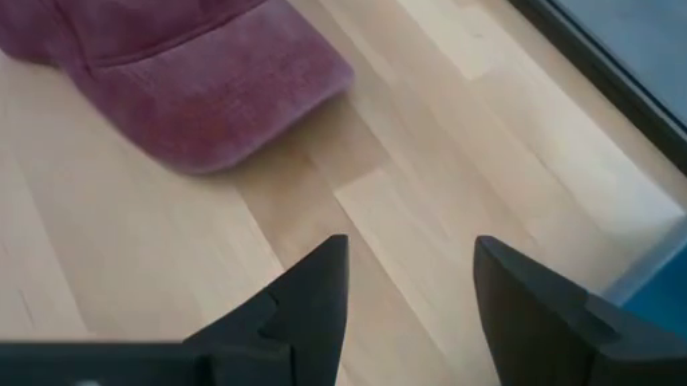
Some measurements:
<question>Say which is more distant from the camera: the spot at pixel x=362, y=329 or the spot at pixel x=300, y=181.</question>
<answer>the spot at pixel x=300, y=181</answer>
<question>What depth would a depth sensor at the camera report for the spot at pixel x=632, y=278? Roughly is fine.</question>
<answer>25cm</answer>
<question>Depth of the spot at pixel x=110, y=90 from the viewer? Roughly is fine.</question>
<answer>25cm</answer>
